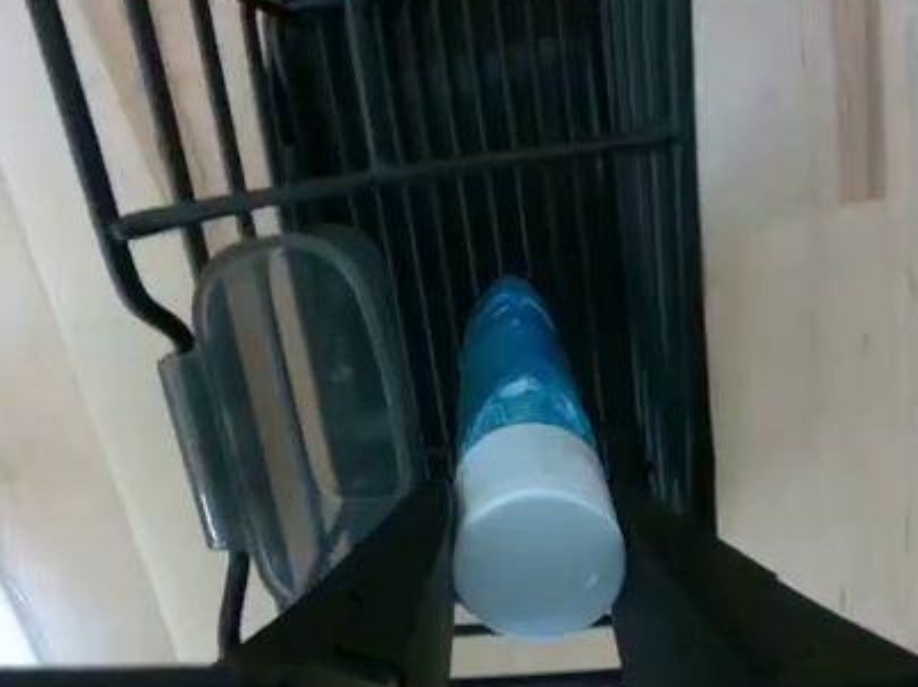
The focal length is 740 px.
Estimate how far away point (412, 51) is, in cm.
18.3
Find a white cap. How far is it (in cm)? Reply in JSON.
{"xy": [537, 537], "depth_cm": 8.8}
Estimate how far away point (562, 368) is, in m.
0.132
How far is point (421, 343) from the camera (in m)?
0.197
